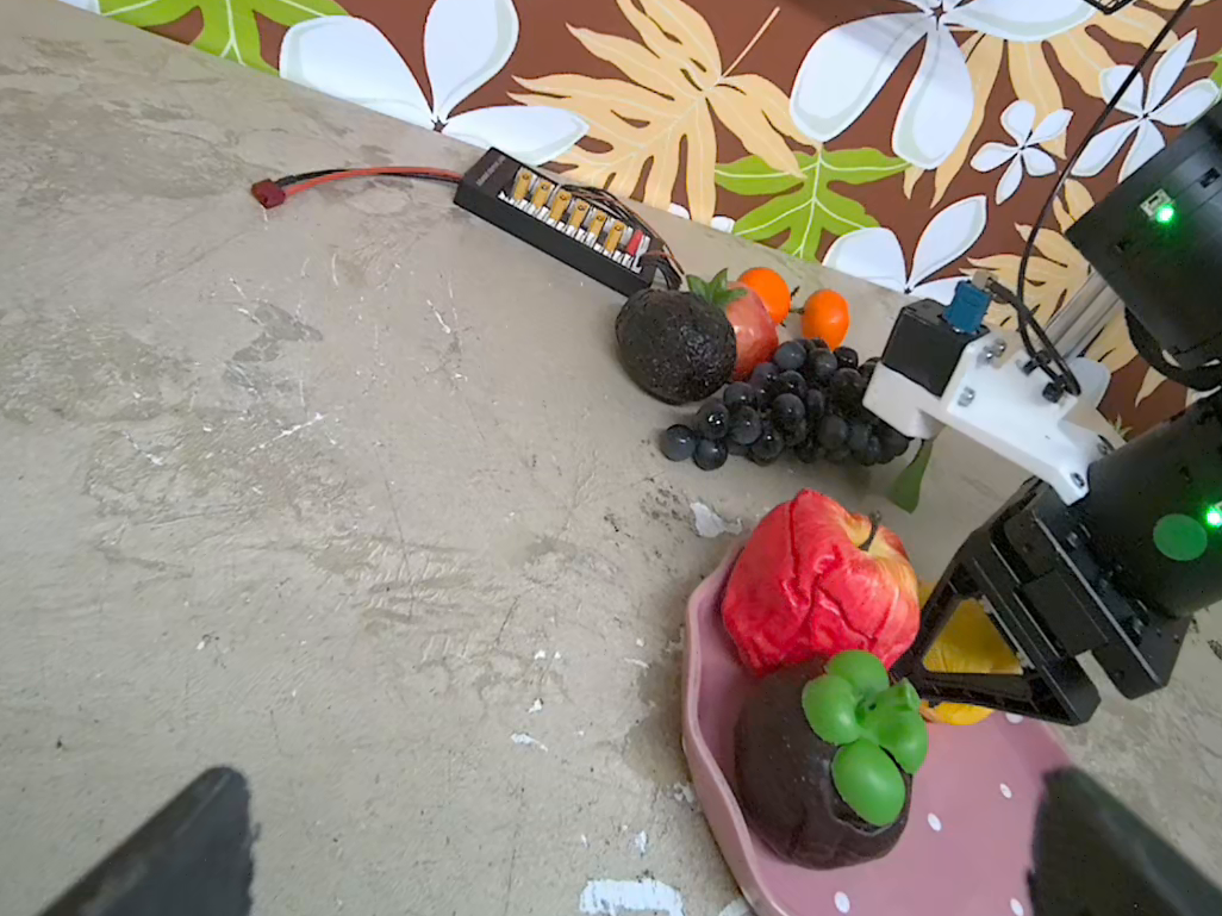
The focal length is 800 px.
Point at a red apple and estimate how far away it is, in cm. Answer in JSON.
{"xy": [818, 598], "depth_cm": 29.4}
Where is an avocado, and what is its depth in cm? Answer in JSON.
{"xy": [675, 335], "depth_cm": 42.8}
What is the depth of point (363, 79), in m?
0.59
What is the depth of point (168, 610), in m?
0.25
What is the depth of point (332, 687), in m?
0.26
